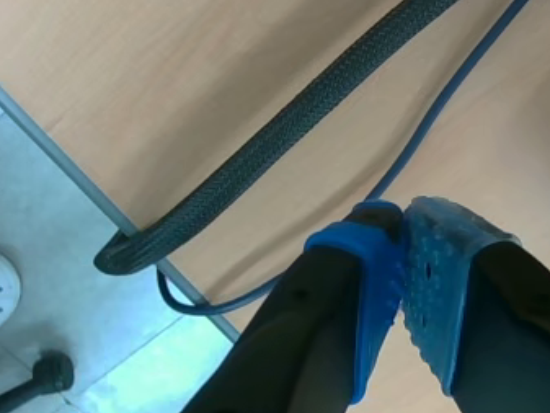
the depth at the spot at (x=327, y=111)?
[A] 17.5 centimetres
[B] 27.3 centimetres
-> B
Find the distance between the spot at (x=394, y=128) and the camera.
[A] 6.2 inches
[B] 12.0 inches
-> B
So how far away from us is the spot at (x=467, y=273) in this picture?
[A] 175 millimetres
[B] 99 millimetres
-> B
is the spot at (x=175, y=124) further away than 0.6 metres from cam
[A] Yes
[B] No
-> B
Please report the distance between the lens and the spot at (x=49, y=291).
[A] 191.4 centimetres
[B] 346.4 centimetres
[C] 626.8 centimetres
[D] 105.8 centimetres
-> D
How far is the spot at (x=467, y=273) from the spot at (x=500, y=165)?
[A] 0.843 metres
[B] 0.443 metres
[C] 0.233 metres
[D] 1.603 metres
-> C
